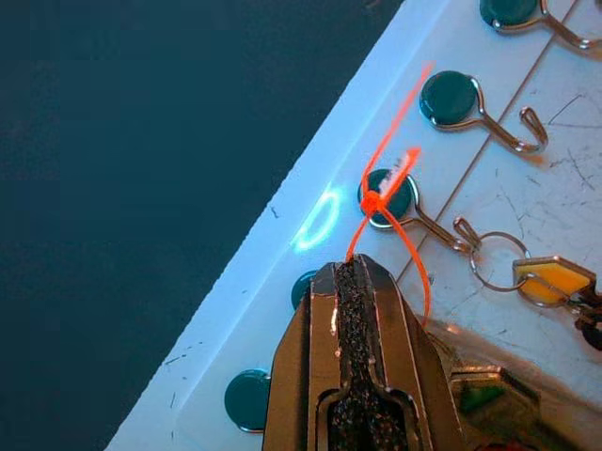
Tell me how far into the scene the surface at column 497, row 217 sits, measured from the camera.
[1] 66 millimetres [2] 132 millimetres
[2] 132 millimetres

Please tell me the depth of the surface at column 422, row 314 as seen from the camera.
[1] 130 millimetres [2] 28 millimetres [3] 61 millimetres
[1] 130 millimetres

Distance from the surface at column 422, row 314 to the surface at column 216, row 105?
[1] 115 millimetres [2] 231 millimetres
[1] 115 millimetres

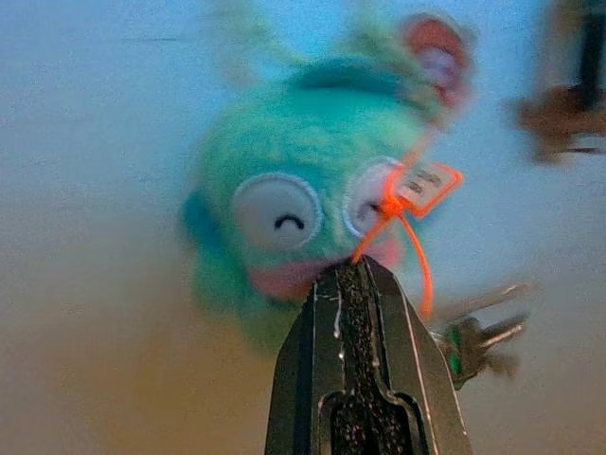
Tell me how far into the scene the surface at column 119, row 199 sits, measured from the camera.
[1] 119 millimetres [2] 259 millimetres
[1] 119 millimetres

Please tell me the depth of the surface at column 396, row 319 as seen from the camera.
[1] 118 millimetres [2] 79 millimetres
[2] 79 millimetres

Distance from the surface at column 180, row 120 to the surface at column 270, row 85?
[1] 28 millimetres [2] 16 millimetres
[1] 28 millimetres

